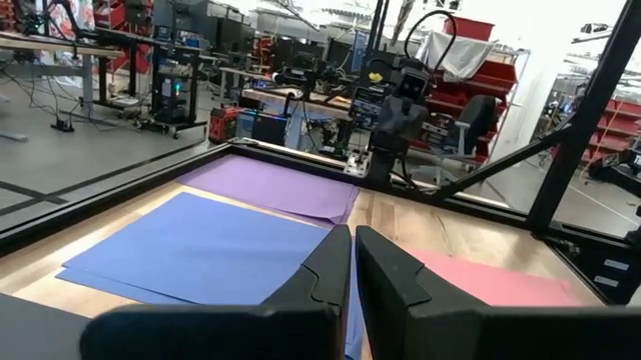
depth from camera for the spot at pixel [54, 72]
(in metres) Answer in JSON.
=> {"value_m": 3.442}
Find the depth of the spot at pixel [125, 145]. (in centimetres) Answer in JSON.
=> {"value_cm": 333.6}
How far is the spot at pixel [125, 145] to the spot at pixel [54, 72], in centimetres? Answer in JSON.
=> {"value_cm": 116.1}
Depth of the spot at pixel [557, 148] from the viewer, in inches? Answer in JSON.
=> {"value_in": 27.0}
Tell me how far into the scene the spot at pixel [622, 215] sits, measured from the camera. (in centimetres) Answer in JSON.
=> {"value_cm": 362.8}
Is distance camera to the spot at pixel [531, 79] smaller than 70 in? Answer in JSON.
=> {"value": false}
